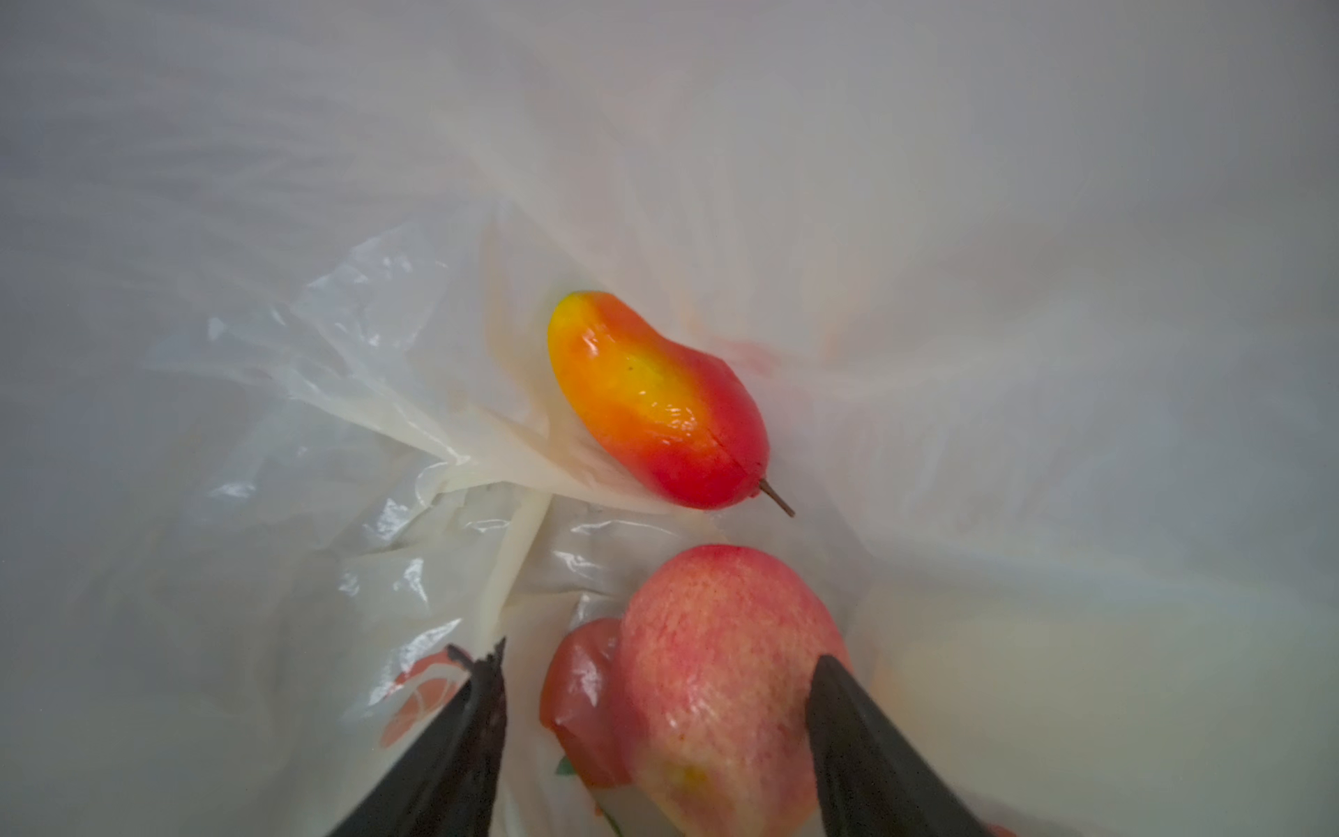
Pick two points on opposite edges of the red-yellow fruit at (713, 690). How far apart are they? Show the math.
Actual span ≈ 4.1 cm
Edges: (615, 668), (804, 712)
Apparent span = sqrt((804 - 615)^2 + (712 - 668)^2) = 194 px
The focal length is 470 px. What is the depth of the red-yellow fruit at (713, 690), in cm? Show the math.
Distance = focal length * actual span / apparent span = 470 * 4.1 / 194 = 9.9 cm
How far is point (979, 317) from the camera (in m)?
0.233
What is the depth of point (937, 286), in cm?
23.7
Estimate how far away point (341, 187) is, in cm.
20.7
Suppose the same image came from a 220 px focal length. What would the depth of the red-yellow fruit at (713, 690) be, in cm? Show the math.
Distance = focal length * actual span / apparent span = 220 * 4.1 / 194 = 4.6 cm
